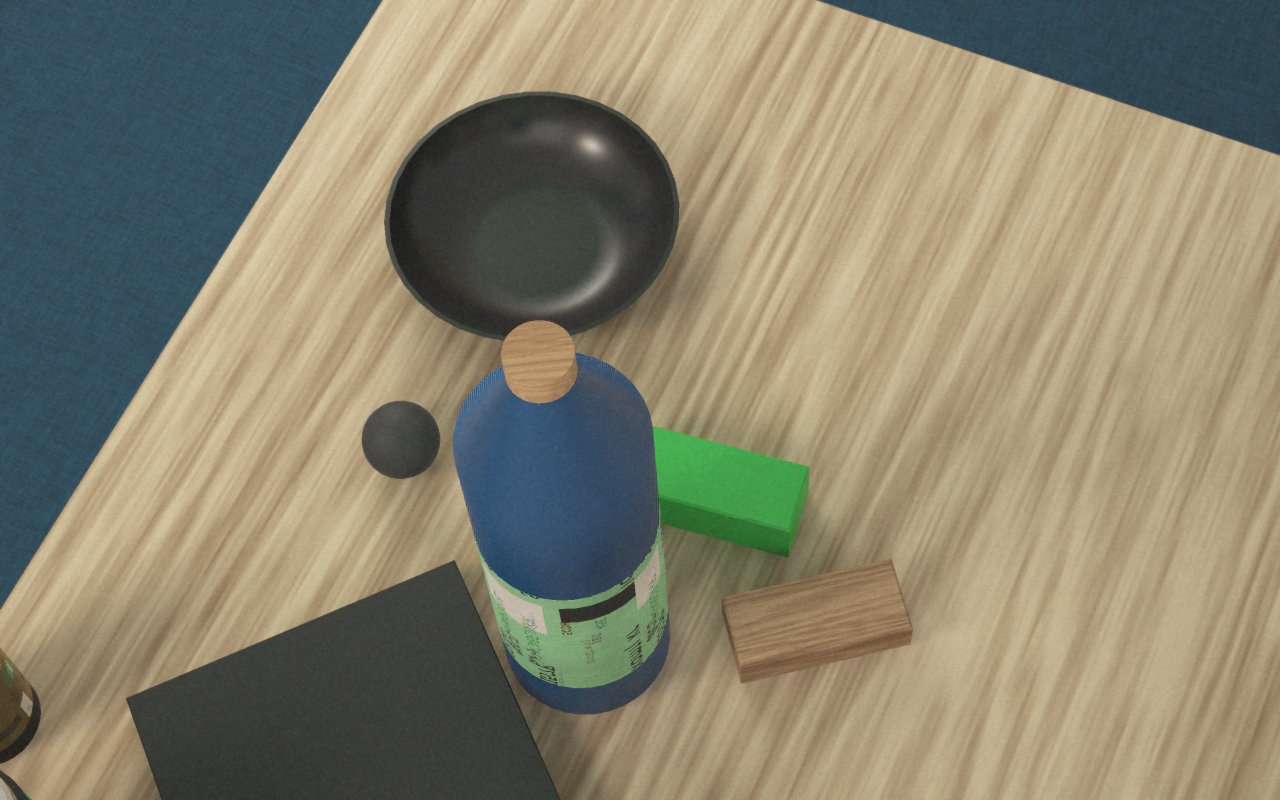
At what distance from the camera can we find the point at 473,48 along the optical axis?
135.4 cm

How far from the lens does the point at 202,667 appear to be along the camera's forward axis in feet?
3.774

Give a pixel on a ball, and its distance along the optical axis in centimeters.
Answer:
(400, 439), 118.5 centimeters

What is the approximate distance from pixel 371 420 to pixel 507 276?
132 mm

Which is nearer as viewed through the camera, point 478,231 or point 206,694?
point 206,694

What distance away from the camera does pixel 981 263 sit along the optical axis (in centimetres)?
126.7

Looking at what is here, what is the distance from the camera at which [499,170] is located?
130.2 centimetres

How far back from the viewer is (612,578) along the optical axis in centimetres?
100.8

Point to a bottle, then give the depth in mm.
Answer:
(567, 521), 944 mm

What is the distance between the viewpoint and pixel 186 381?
1.254 meters

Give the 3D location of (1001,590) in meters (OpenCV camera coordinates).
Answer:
(0.192, 0.101, 1.174)

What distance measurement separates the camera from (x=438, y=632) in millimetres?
1154

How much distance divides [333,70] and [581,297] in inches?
39.25

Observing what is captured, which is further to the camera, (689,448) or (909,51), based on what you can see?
(909,51)

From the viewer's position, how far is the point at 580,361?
0.933m

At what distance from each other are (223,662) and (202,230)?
3.343ft

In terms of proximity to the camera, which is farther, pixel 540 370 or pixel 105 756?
pixel 105 756

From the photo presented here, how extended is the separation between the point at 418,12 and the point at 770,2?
0.713 feet

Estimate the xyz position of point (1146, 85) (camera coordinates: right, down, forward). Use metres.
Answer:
(0.489, -0.304, 2.135)
